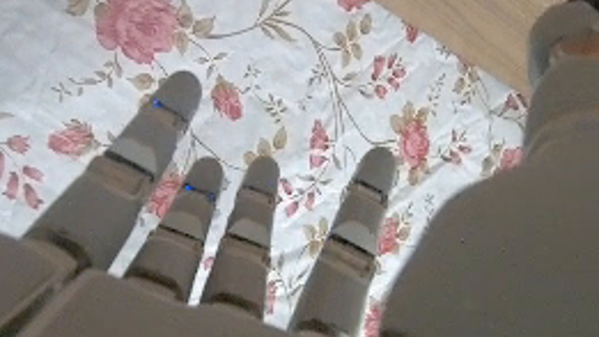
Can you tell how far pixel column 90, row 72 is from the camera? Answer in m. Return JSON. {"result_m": 0.50}
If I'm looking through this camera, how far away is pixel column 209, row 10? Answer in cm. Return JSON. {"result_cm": 55}
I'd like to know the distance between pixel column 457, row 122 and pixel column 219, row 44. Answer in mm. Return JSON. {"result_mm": 364}
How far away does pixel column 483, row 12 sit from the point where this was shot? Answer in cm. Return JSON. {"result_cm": 61}
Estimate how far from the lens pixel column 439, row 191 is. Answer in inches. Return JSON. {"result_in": 29}
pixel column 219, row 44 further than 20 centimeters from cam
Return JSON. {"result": true}
